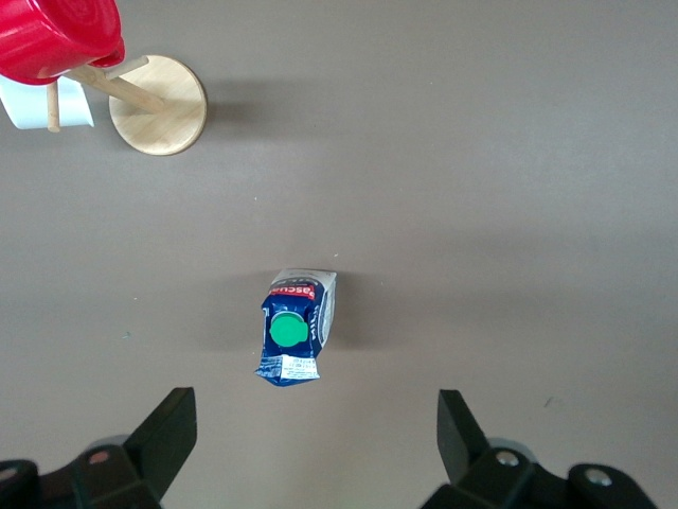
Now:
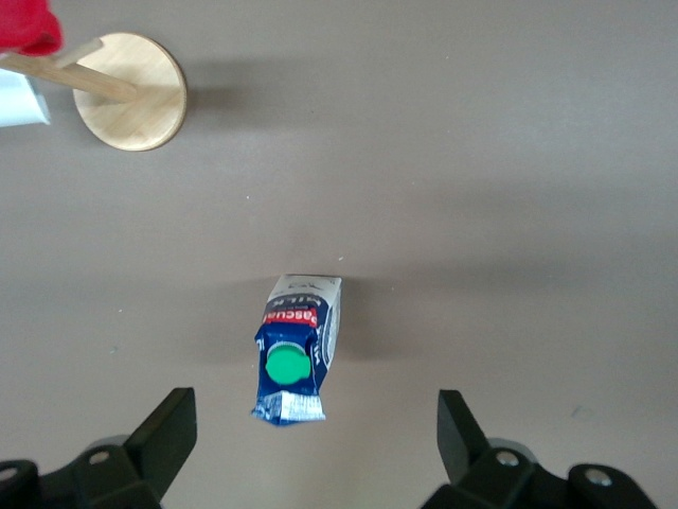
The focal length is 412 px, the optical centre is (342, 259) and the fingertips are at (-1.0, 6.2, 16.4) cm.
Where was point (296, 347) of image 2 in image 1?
[296, 315]
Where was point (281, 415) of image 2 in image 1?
[281, 375]
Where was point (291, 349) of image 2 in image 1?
[292, 316]
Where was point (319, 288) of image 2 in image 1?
[316, 276]
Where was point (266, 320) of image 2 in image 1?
[271, 293]
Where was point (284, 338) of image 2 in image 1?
[286, 308]
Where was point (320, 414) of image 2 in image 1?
[315, 373]
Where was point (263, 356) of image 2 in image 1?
[268, 322]
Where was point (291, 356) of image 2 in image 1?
[292, 322]
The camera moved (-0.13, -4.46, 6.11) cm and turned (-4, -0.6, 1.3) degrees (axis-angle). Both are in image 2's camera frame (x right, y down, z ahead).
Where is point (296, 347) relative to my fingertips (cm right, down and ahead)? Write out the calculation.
Same point in image 1: (296, 315)
Lens distortion: small
Corrected for the turn = (296, 315) rotated by (4, 0.6, -1.3) degrees = (302, 287)
Shift in y = 287 - 347 = -60 px
Pixels from centre = 287 - 259 = 28 px
Depth = (focal length × move down - pixels from centre × move ahead) / shift = (412 × (-4.46) - 28 × 6.11) / (-60) = (-1837.52 - 171.08) / (-60) = -2008.6 / (-60) = 33.5 cm
Right of the camera = (x - centre x) × depth / focal length = (296 - 342) × 33.5 / 412 = -3.7 cm
Down from the camera = (y - centre y) × depth / focal length = (347 - 259) × 33.5 / 412 = 7.2 cm
Offset = (right, down, depth) - fingertips = (-3.7, 7.2, 33.5) - (-1.0, 6.2, 16.4) = (-2.7, 1.0, 17.1) cm
Would closing now pinch that exact spot? no
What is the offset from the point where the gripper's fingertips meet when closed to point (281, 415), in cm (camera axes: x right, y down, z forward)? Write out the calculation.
Same point in image 1: (281, 375)
Lens distortion: small
Corrected for the turn = (281, 375) rotated by (4, 0.6, -1.3) degrees = (289, 346)
Shift in y = 346 - 415 = -69 px
Pixels from centre = 346 - 259 = 87 px
Depth = (focal length × move down - pixels from centre × move ahead) / shift = (412 × (-4.46) - 87 × 6.11) / (-69) = (-1837.52 - 531.57) / (-69) = -2369.09 / (-69) = 34.3 cm
Right of the camera = (x - centre x) × depth / focal length = (281 - 342) × 34.3 / 412 = -5.1 cm
Down from the camera = (y - centre y) × depth / focal length = (415 - 259) × 34.3 / 412 = 13.0 cm
Offset = (right, down, depth) - fingertips = (-5.1, 13.0, 34.3) - (-1.0, 6.2, 16.4) = (-4.1, 6.8, 17.9) cm
Would closing now pinch that exact spot? no
